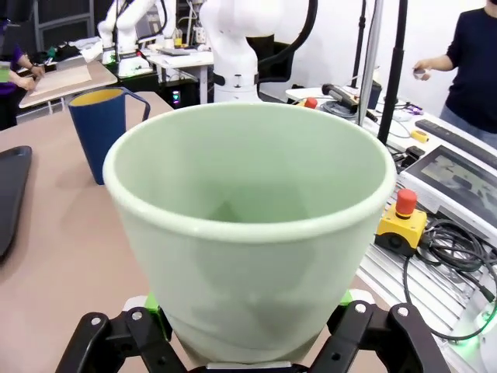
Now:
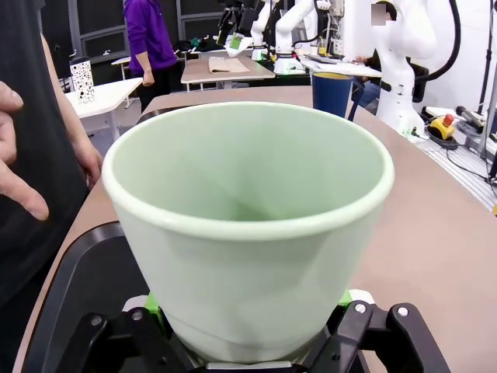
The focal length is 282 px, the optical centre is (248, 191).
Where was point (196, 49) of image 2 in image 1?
[52, 59]
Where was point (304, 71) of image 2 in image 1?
[150, 69]
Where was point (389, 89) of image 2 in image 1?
[222, 83]
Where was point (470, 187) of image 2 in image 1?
hidden
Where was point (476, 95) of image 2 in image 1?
[350, 65]
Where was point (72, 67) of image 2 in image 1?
out of view
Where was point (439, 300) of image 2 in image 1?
out of view
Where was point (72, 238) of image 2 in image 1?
out of view
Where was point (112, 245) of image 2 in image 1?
out of view
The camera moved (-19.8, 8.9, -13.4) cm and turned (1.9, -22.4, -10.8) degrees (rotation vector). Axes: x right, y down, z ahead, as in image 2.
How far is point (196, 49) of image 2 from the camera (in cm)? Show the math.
Same point in image 1: (52, 59)
Lens distortion: too large to triangulate
Depth ~ 352.9 cm
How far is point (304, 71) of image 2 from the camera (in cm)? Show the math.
Same point in image 1: (150, 69)
Lens distortion: too large to triangulate
Depth ~ 174.7 cm
